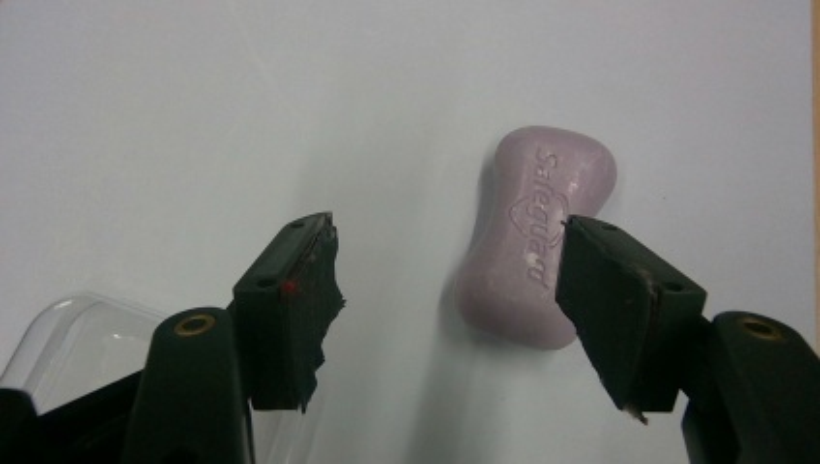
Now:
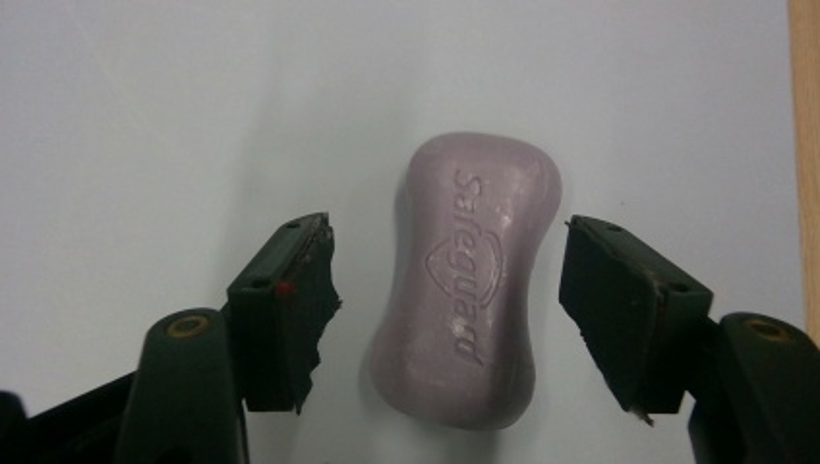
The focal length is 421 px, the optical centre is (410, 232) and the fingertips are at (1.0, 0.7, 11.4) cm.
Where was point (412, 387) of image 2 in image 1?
[491, 301]
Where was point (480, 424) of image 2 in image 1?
[537, 340]
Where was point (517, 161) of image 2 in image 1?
[585, 147]
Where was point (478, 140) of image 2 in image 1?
[555, 131]
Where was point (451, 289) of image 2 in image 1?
[528, 232]
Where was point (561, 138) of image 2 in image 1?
[618, 142]
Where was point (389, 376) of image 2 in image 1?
[473, 291]
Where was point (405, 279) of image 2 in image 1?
[489, 226]
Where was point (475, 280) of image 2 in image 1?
[546, 227]
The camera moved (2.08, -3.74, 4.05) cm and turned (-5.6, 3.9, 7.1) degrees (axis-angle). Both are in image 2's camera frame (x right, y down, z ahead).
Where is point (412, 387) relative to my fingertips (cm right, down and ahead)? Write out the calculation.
Match in image 1: (491, 301)
Lens distortion: small
Corrected for the turn = (491, 301) rotated by (5.6, -3.9, -7.1) degrees = (466, 250)
Shift in y = 250 - 387 = -137 px
Pixels from centre = 250 - 232 = 18 px
Depth = (focal length * move down - pixels from centre * move ahead) / shift = (421 * (-3.74) - 18 * 4.05) / (-137) = (-1574.54 - 72.9) / (-137) = -1647.44 / (-137) = 12.0 cm
Right of the camera = (x - centre x) * depth / focal length = (412 - 410) * 12.0 / 421 = 0.1 cm
Down from the camera = (y - centre y) * depth / focal length = (387 - 232) * 12.0 / 421 = 4.4 cm
From the fingertips = (right, down, depth) - fingertips = (0.1, 4.4, 12.0) - (1.0, 0.7, 11.4) = (-0.9, 3.7, 0.6) cm
Would closing now pinch that exact spot? no
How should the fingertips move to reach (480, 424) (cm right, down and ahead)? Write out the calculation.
Match in image 1: (537, 340)
Lens distortion: small
Corrected for the turn = (537, 340) rotated by (5.6, -3.9, -7.1) degrees = (514, 282)
Shift in y = 282 - 424 = -142 px
Pixels from centre = 282 - 232 = 50 px
Depth = (focal length * move down - pixels from centre * move ahead) / shift = (421 * (-3.74) - 50 * 4.05) / (-142) = (-1574.54 - 202.5) / (-142) = -1777.04 / (-142) = 12.5 cm
Right of the camera = (x - centre x) * depth / focal length = (480 - 410) * 12.5 / 421 = 2.1 cm
Down from the camera = (y - centre y) * depth / focal length = (424 - 232) * 12.5 / 421 = 5.7 cm
From the fingertips = (right, down, depth) - fingertips = (2.1, 5.7, 12.5) - (1.0, 0.7, 11.4) = (1.1, 5.0, 1.1) cm
Would closing now pinch that exact spot? no
